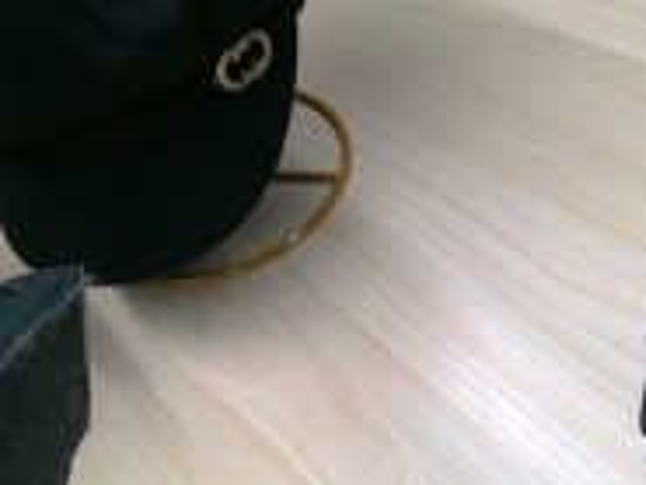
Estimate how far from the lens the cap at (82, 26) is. 0.243 m
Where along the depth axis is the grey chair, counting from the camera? There isn't a grey chair in this view.
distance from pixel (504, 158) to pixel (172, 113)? 0.195 m
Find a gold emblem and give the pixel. (242, 61)
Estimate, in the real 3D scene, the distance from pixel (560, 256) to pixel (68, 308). 0.299 m
